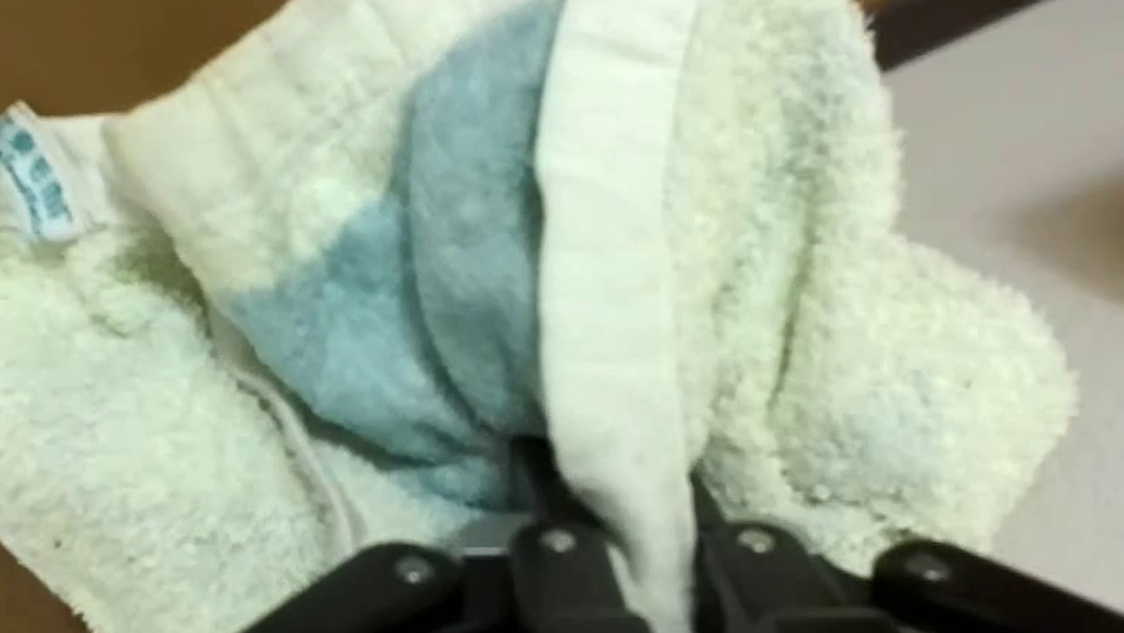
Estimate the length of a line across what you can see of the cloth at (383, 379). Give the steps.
True size ≈ 14.8 cm
Edge pixels: (7, 547), (896, 151)
Apparent size = √((896 - 7)² + (547 - 151)²) = 973 px
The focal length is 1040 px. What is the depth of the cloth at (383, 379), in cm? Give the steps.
Distance from the camera = focal length × true size / apparent size = 1040 × 14.8 / 973 = 15.8 cm
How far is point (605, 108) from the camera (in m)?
0.137
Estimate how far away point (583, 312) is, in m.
0.135
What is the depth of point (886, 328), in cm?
14.7
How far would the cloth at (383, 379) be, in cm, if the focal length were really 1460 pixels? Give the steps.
Distance from the camera = focal length × true size / apparent size = 1460 × 14.8 / 973 = 22.2 cm
